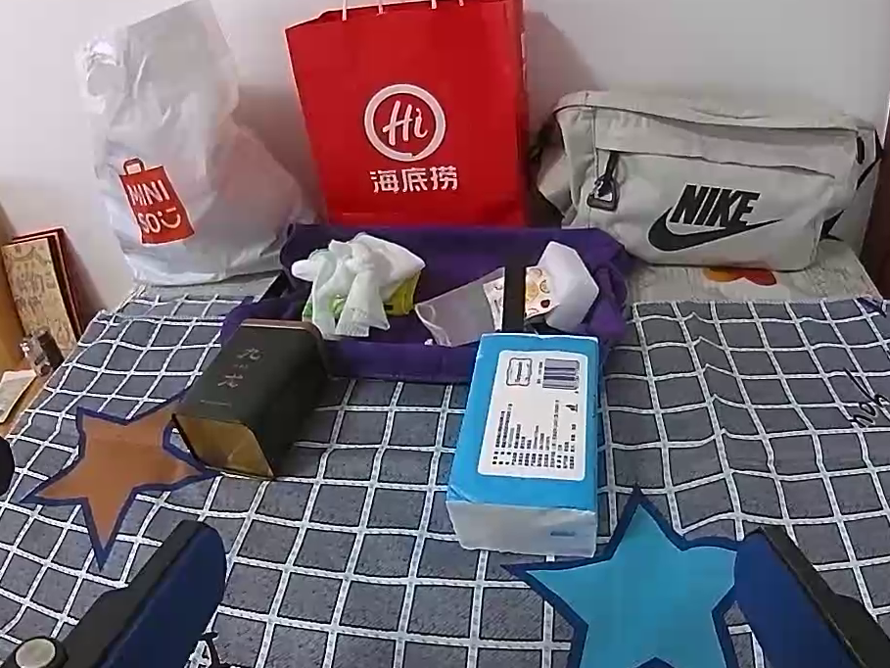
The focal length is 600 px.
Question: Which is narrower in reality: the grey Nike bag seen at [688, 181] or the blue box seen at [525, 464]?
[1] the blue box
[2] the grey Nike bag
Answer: 1

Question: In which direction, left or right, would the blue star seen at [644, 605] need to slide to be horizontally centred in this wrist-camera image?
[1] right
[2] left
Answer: 2

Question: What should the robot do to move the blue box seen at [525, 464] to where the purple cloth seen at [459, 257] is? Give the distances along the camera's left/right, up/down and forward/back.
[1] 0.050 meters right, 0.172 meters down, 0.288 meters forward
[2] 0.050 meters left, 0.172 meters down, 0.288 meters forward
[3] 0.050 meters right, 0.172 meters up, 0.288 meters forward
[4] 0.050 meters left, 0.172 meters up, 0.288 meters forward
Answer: 4

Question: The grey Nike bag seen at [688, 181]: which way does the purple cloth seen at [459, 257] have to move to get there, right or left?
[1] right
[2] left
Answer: 1

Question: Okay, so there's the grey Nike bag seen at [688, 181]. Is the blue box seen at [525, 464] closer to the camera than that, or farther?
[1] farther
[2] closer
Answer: 2

